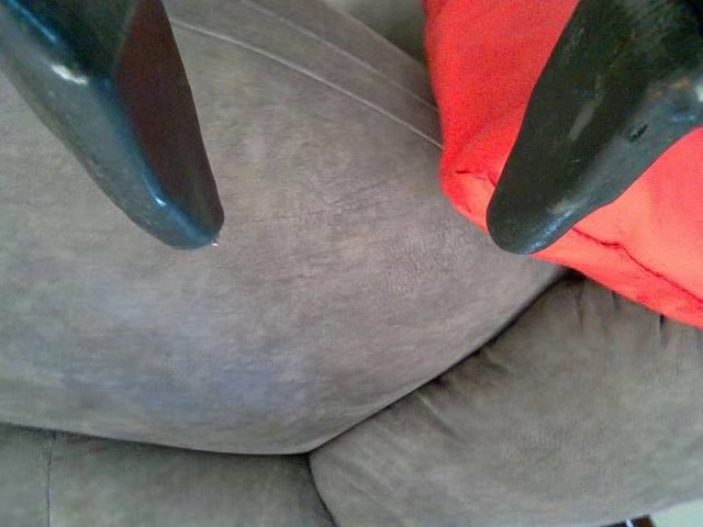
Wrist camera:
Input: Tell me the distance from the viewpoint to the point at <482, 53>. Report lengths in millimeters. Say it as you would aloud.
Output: two hundred seventy-eight millimetres
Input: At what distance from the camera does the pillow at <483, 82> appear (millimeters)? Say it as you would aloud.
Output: two hundred fifty-seven millimetres
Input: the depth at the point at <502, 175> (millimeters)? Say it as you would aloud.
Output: ninety-eight millimetres
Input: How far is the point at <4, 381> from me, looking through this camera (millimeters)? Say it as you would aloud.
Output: four hundred one millimetres
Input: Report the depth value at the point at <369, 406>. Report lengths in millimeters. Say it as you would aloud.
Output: five hundred nine millimetres
